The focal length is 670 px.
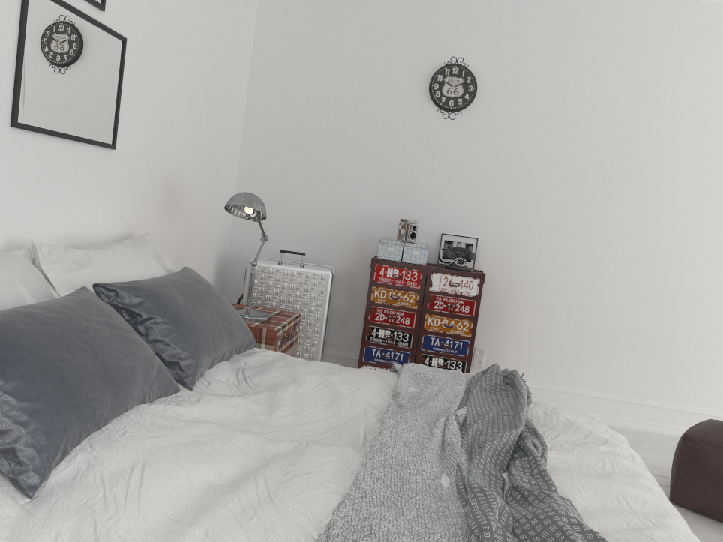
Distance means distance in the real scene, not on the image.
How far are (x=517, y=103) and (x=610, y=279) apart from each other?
1361 mm

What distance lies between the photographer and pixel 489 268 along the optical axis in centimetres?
464

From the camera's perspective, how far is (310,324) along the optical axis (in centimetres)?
454

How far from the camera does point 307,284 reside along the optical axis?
14.8 feet

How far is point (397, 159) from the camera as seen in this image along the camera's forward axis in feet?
15.3

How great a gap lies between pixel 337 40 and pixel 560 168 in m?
1.78

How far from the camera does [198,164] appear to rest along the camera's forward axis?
3.99 meters

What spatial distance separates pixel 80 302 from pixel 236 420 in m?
0.60

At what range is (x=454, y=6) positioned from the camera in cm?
454

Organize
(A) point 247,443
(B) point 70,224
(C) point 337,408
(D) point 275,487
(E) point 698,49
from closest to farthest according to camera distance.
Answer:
1. (D) point 275,487
2. (A) point 247,443
3. (C) point 337,408
4. (B) point 70,224
5. (E) point 698,49

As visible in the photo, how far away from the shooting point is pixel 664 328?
4.54 m

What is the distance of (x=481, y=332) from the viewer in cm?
468

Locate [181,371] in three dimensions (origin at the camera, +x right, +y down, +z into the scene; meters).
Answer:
(-0.62, 0.35, 2.30)

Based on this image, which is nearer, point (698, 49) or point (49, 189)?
point (49, 189)

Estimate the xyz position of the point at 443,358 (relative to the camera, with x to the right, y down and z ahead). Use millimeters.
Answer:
(547, 584, 4440)

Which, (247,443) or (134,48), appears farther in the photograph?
(134,48)

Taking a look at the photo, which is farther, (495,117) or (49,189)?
(495,117)

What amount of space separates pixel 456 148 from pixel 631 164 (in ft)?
3.85

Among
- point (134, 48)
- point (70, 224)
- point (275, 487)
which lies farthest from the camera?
point (134, 48)

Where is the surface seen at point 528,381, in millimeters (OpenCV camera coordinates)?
(1167, 771, 4670)

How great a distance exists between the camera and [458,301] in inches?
173

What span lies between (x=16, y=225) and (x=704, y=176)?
4.12 m

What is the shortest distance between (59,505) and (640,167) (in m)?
4.15
